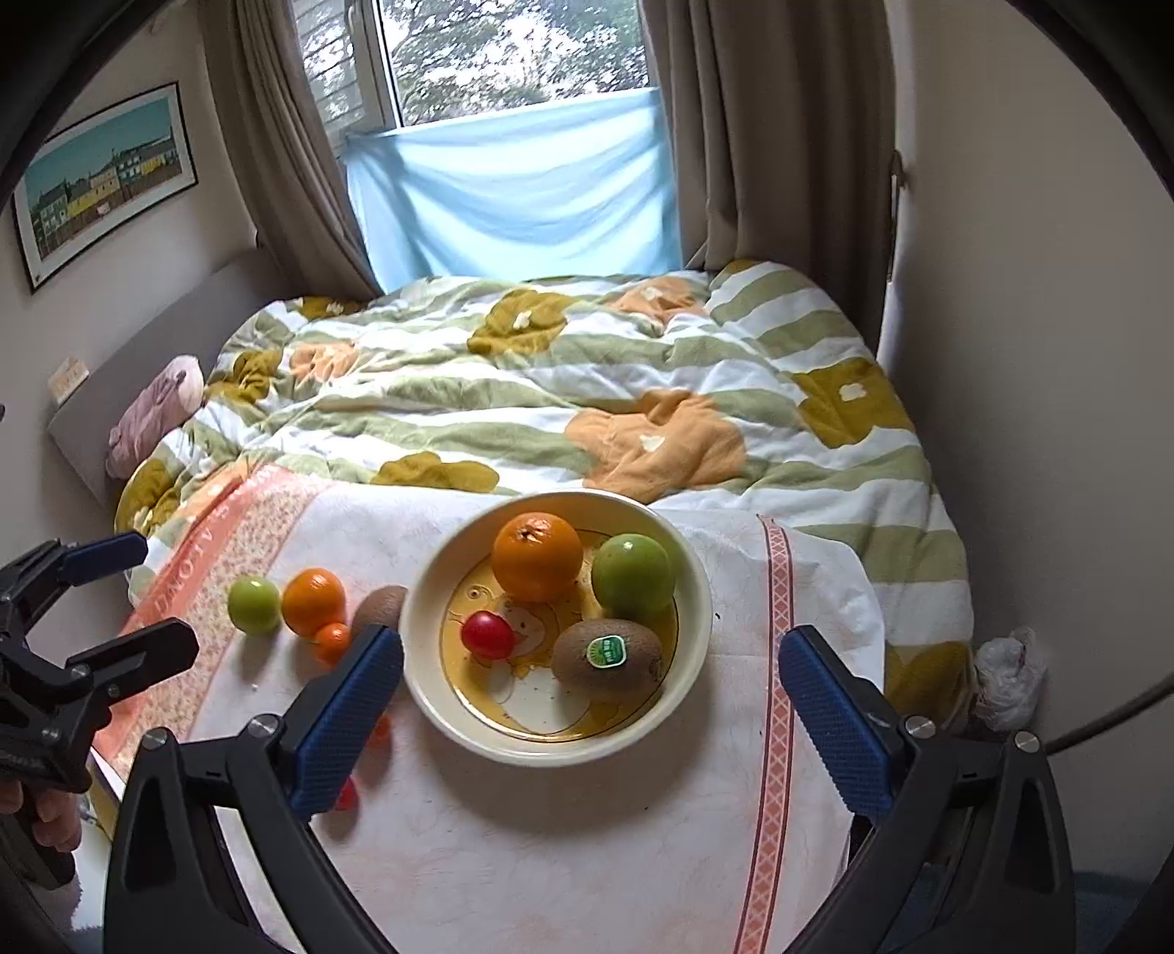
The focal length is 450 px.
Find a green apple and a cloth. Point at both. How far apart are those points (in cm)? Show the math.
Green apple: pixel (633, 577), depth ≈ 25.8 cm
Cloth: pixel (784, 173), depth ≈ 78.8 cm
Offset across the image ≈ 94.7 cm
Depth offset = 78.8 − 25.8 = 53.0 cm
Straight-line distance = √(offset across the image² + depth offset²) = √(94.7² + 53.0²) = 108.5 cm
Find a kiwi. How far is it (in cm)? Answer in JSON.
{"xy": [629, 680], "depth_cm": 22.9}
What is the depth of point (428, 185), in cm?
118.8
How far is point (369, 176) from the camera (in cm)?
115.6
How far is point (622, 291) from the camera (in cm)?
107.3
